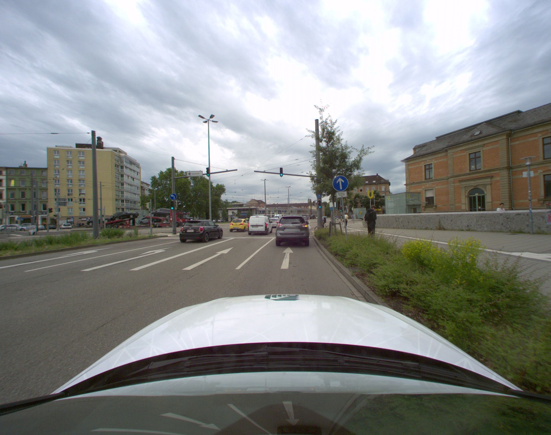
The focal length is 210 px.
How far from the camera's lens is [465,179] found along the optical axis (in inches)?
1113

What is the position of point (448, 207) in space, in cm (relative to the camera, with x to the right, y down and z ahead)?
(2604, -154, 3105)

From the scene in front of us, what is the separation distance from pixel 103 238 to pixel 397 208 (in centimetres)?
3206

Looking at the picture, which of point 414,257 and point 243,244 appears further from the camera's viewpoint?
point 243,244

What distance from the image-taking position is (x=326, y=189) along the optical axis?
35.3 feet

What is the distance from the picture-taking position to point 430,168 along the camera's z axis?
3337 centimetres

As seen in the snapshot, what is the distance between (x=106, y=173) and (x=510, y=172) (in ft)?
287

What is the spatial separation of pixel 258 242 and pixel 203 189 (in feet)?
237

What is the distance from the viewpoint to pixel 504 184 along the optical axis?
24855 mm

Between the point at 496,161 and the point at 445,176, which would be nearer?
the point at 496,161

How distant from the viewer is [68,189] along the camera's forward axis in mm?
61193

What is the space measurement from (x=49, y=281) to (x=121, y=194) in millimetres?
76691

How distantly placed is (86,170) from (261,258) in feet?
257

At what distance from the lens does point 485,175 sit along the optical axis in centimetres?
2648

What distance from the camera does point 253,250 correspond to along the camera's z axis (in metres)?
9.78

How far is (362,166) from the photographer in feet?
34.1

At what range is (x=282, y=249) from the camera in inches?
399

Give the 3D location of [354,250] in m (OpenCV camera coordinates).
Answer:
(2.28, 0.94, 5.99)

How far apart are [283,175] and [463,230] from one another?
47.1ft

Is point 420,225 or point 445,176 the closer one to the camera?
point 420,225

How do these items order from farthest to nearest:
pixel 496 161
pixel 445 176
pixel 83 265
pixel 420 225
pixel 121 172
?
1. pixel 121 172
2. pixel 445 176
3. pixel 496 161
4. pixel 420 225
5. pixel 83 265

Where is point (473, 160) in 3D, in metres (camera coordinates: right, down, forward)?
(31.00, -8.75, 32.07)

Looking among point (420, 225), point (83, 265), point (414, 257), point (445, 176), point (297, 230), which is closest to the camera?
point (414, 257)
